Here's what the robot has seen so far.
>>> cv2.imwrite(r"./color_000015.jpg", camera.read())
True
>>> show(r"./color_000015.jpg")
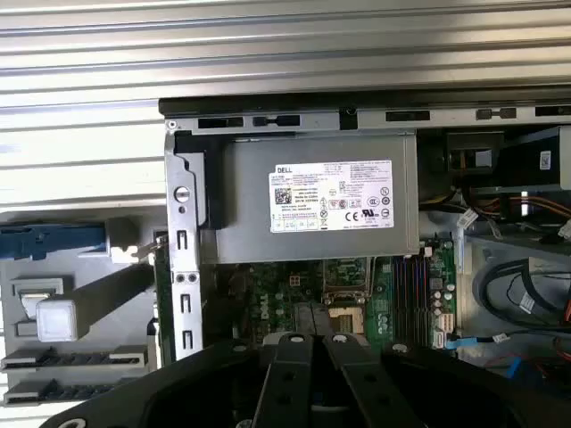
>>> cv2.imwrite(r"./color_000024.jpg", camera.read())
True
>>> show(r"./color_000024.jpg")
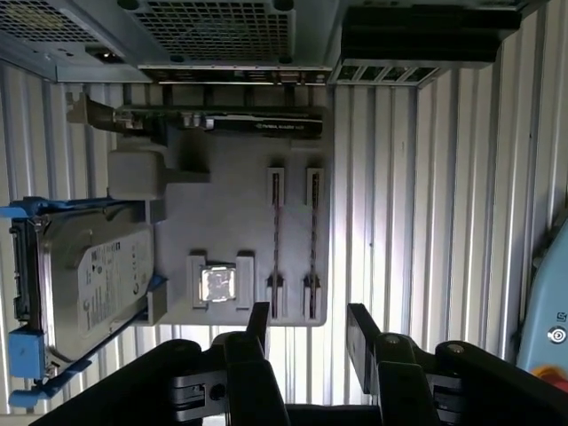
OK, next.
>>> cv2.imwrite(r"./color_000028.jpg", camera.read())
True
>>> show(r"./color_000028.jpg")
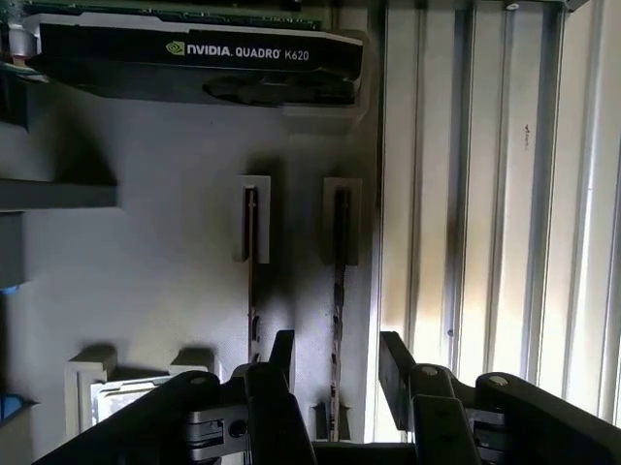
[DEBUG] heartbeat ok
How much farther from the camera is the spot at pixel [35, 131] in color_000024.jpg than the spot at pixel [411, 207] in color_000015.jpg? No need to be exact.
0.12 m

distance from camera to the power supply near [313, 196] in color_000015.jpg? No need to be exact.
0.22 m

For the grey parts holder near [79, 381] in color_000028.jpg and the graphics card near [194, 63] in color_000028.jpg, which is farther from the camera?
the grey parts holder

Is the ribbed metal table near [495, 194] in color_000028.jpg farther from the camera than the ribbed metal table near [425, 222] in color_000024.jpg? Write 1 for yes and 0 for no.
0

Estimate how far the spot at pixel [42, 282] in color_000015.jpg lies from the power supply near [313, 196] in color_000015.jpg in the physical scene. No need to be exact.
0.32 m

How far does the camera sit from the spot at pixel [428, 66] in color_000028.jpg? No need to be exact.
0.17 m

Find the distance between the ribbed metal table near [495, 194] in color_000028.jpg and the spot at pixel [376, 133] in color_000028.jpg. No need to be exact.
0.06 m

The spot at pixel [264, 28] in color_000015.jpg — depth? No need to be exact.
0.37 m

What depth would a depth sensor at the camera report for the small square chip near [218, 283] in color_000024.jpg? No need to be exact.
0.34 m

